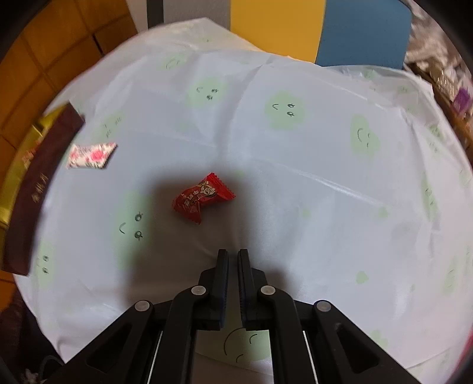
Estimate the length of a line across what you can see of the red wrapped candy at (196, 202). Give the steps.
Real size ≈ 4.0 cm
Edges: (181, 215), (223, 183)
Size in pixels = √((223 - 181)² + (215 - 183)²) = 53 px
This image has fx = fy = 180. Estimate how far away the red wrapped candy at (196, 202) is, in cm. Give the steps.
Distance = focal length × real size / size in pixels = 180 × 4.0 / 53 = 13.6 cm
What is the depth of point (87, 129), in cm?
18.5
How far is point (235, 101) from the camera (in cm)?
17.7
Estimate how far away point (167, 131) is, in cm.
16.8
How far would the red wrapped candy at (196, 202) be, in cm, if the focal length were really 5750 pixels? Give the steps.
Distance = focal length × real size / size in pixels = 5750 × 4.0 / 53 = 434.0 cm
